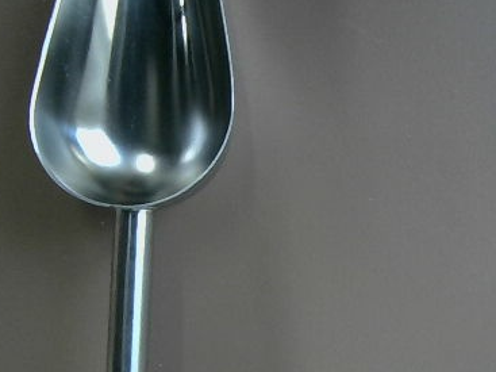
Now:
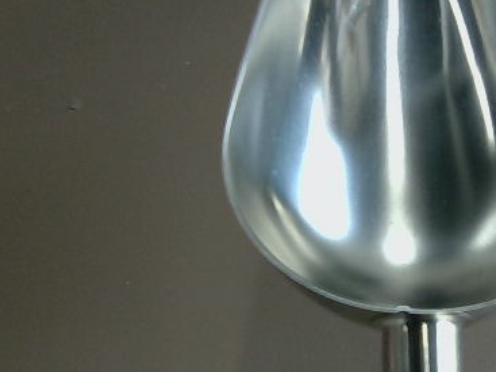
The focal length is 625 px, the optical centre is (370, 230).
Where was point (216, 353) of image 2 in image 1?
out of view
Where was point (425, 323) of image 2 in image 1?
moved
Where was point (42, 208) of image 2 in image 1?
out of view
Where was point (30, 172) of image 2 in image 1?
out of view
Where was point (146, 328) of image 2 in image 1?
out of view
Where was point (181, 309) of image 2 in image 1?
out of view
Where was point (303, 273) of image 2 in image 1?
moved
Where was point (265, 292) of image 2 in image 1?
out of view
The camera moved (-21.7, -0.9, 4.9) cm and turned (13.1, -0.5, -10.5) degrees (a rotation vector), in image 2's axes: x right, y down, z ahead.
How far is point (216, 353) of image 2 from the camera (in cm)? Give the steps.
In image 1: out of view, so can't triangulate
Estimated depth ~ 29.0 cm
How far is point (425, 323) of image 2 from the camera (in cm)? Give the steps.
In image 1: it moved, so can't triangulate
Estimated depth ~ 12.2 cm
